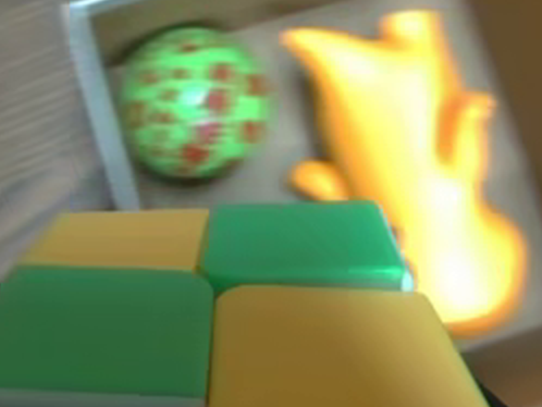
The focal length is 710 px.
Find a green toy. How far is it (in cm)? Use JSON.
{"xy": [192, 96], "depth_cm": 28.5}
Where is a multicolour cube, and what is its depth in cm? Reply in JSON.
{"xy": [205, 364], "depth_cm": 6.8}
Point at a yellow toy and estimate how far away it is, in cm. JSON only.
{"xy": [405, 120], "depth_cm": 28.8}
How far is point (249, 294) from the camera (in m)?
0.081
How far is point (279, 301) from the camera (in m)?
0.080
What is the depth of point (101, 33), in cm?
28.1
